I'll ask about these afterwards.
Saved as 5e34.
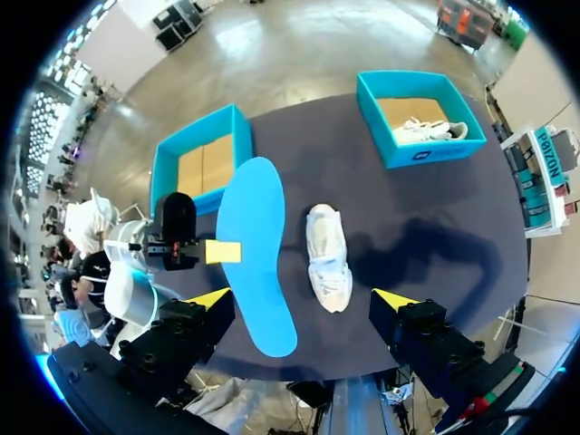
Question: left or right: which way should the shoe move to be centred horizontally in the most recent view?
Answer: left

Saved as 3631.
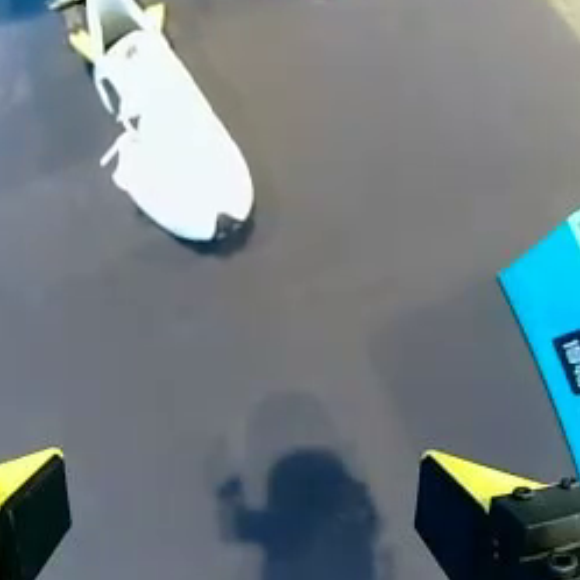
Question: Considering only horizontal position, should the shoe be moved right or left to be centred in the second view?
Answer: right

